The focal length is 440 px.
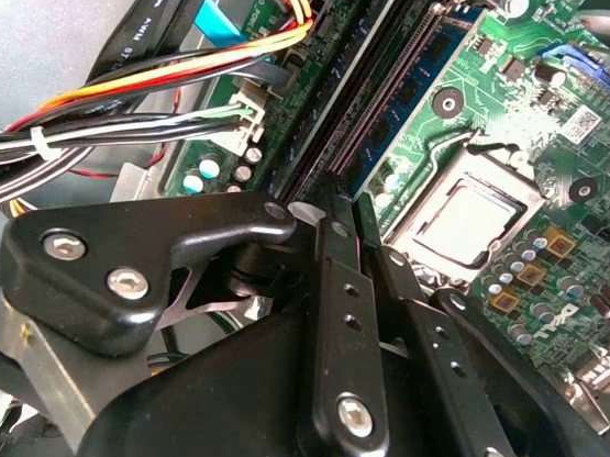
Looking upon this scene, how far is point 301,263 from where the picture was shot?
116 mm

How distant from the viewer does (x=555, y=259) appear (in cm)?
20.1

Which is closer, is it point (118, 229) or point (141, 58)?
point (118, 229)

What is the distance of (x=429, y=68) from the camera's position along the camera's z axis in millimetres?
150

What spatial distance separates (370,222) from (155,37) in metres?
0.084

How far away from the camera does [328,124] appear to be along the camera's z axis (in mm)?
161

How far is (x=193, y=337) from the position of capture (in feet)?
0.783

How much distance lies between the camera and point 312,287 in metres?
0.099

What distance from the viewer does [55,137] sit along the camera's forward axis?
114 millimetres

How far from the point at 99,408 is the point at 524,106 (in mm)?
171

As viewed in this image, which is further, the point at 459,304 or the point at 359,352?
the point at 459,304

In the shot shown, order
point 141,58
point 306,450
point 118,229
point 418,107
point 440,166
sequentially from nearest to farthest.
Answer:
point 306,450 < point 118,229 < point 141,58 < point 418,107 < point 440,166

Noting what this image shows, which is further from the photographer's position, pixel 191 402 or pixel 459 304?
pixel 459 304

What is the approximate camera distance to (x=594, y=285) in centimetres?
21.1

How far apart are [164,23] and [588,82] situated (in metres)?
0.152

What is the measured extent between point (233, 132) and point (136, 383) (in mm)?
96

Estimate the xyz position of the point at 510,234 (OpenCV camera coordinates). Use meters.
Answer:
(0.090, 0.003, 0.189)

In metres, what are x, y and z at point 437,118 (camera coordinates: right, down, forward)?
(0.052, -0.043, 0.168)

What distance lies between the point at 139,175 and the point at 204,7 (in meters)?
0.092

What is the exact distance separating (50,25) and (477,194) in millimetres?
181

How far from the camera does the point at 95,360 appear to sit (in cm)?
7.0

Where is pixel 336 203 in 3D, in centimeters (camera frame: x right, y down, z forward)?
(1.1, -0.8, 14.6)

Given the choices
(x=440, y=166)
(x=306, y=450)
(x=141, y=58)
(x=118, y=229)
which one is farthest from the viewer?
(x=440, y=166)
